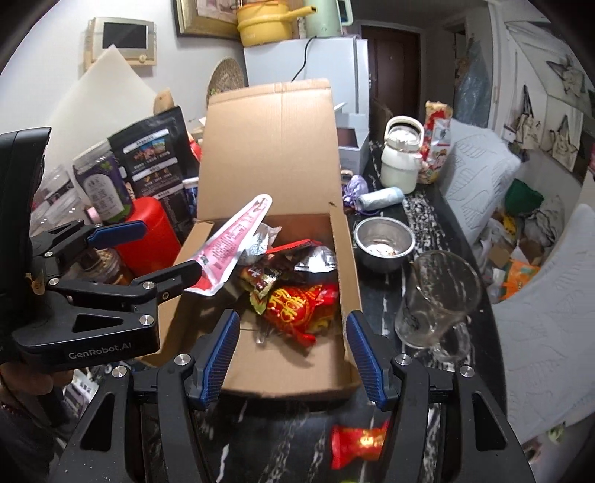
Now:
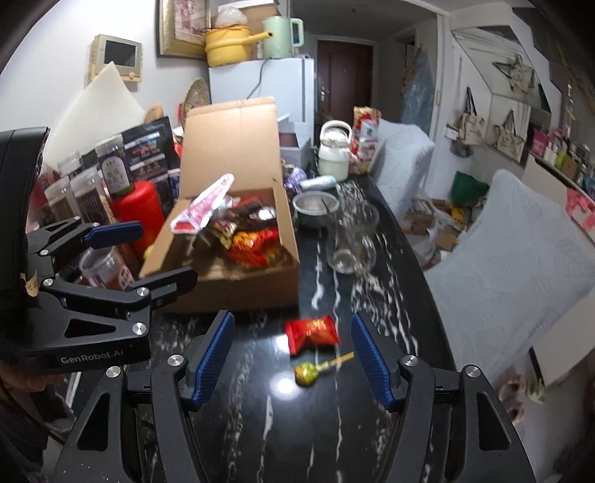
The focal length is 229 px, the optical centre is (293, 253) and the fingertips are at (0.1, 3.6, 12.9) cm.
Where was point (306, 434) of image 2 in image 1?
out of view
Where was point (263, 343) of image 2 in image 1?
[301, 444]
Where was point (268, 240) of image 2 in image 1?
[320, 308]
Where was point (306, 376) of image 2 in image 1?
out of view
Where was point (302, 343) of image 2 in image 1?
[350, 461]
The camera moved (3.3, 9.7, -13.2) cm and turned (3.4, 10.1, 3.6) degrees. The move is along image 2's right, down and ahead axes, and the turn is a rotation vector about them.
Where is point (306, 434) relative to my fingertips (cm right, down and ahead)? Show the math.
Same point in image 1: out of view, so can't triangulate
Estimated depth ≈ 20.5 cm
Right of the camera ≈ 1.5 cm
Down from the camera ≈ 21.2 cm
Offset = (right, down, depth) - fingertips = (1.5, 21.2, 20.5) - (0.1, 3.6, 12.9) = (1.4, 17.6, 7.6) cm
Is that point where the fingertips would close? no
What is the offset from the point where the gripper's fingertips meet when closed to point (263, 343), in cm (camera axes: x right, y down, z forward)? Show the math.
Same point in image 1: (301, 444)
Lens distortion: too large to triangulate
Estimated depth ≈ 30.5 cm
Right of the camera ≈ -4.2 cm
Down from the camera ≈ 12.7 cm
Offset = (right, down, depth) - fingertips = (-4.2, 12.7, 30.5) - (0.1, 3.6, 12.9) = (-4.3, 9.1, 17.6) cm
Is that point where the fingertips would close? no
